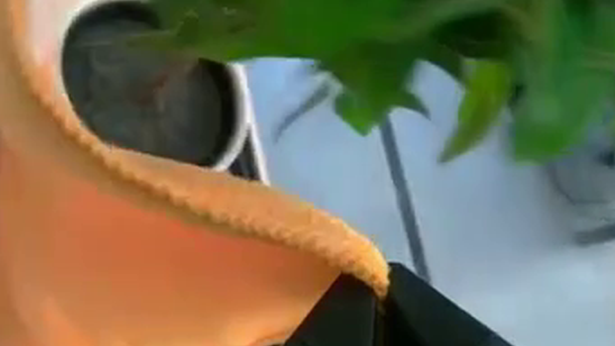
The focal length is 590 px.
- In this picture, how far from the camera is the surface at (316, 336)? Give it in centimeters. Round it. Write numbers in words.
- Seven centimetres.
- In this picture, how far from the camera is the surface at (453, 278)? Give it in centimeters. Round it. Write numbers in words.
- Two hundred twelve centimetres.
- In this picture, how far from the camera is the surface at (547, 341)? Give it in centimeters. Round it. Write numbers in words.
- Two hundred thirty-seven centimetres.
- In this picture, how far from the camera is the surface at (572, 253)? Give it in centimeters. Round it. Write numbers in words.
- Two hundred seventy-one centimetres.
- In this picture, how far from the camera is the surface at (590, 249)? Give it in centimeters. Round it. Write numbers in words.
- Two hundred eighty-four centimetres.
- In this picture, how far from the camera is the surface at (449, 262)? Give it in centimeters. Round it. Write numbers in words.
- Two hundred thirteen centimetres.
- Tell me how far into the scene the surface at (469, 186) sits, measured from the camera. Give it in centimeters. Round it. Write numbers in words.
- Two hundred thirty-six centimetres.
- Find the distance between the surface at (316, 336) and the surface at (449, 262). Give it in centimeters. Round it. Write numbers in words.
- Two hundred fifteen centimetres.
